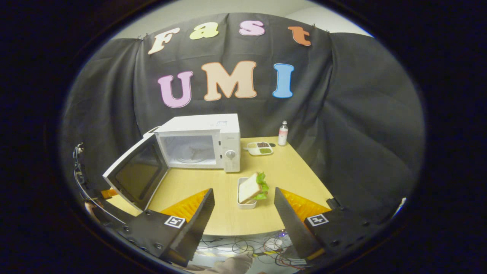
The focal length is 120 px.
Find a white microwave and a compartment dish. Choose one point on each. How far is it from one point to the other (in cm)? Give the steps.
White microwave: pixel (201, 140), depth ≈ 78.4 cm
Compartment dish: pixel (259, 148), depth ≈ 79.6 cm
Offset in the image plane ≈ 39.0 cm
Depth offset = 79.6 − 78.4 = 1.2 cm
Total distance = √(offset in the image plane² + depth offset²) = √(39.0² + 1.2²) = 39.0 cm
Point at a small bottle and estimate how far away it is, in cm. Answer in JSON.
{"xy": [282, 134], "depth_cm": 80.0}
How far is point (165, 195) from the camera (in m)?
0.413
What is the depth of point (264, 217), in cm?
34.6
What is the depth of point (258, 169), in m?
0.609
